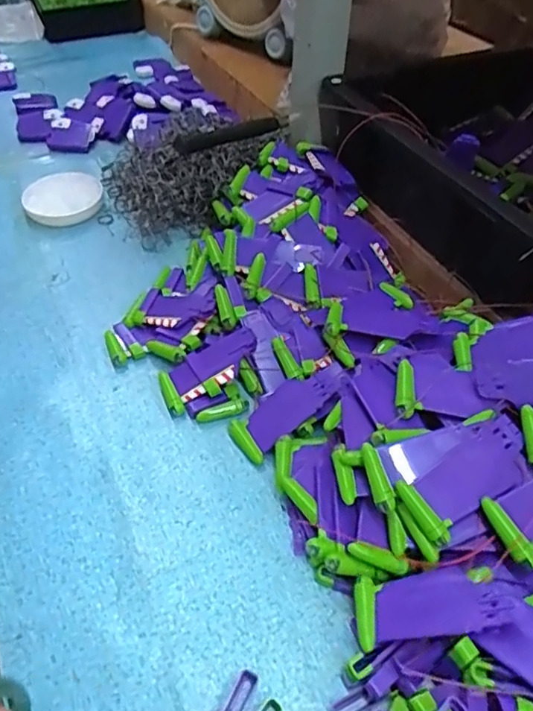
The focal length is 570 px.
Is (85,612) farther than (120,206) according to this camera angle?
No

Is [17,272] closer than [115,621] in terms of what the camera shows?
No

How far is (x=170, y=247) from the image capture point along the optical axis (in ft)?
2.071

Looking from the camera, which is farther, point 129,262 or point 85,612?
point 129,262

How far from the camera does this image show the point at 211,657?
0.354 meters

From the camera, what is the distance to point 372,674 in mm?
333

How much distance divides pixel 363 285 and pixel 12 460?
33.0 centimetres

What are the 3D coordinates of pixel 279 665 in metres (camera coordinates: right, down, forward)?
(0.008, 0.187, 0.354)

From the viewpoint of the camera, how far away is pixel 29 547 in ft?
1.303

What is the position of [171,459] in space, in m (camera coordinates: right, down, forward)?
(-0.074, 0.080, 0.445)

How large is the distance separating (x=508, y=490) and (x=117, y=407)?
0.302 metres

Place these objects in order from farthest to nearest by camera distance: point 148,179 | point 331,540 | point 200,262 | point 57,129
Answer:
point 57,129
point 148,179
point 200,262
point 331,540

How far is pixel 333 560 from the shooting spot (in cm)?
36.7

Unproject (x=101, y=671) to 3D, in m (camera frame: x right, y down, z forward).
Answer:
(-0.099, 0.189, 0.347)

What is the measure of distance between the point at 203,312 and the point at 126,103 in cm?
46.2

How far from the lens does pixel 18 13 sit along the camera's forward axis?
1.166 meters

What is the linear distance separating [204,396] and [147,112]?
51.6cm

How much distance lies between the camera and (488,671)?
0.315 metres

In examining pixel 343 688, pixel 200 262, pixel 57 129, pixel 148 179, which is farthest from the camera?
pixel 57 129

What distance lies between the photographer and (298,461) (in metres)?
0.424

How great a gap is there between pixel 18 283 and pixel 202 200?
0.213 meters

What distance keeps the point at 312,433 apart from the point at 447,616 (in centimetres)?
16.2

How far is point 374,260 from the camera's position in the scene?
1.790ft
